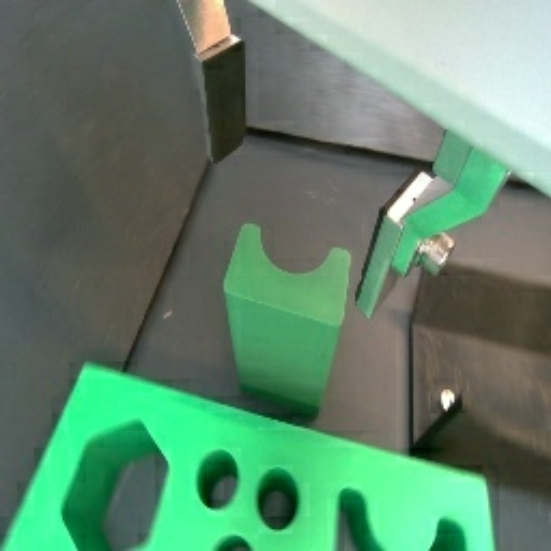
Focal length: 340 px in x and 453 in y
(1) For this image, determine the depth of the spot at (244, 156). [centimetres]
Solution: ~36.0 cm.
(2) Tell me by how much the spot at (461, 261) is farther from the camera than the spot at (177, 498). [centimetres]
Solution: ~12.8 cm.
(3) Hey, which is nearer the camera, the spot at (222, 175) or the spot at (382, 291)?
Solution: The spot at (382, 291).
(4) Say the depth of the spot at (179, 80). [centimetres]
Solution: ~33.3 cm.
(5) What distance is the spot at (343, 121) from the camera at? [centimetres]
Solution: ~34.9 cm.
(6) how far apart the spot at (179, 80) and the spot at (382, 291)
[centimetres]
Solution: ~28.9 cm.
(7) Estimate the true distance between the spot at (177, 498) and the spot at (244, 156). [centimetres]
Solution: ~26.4 cm.
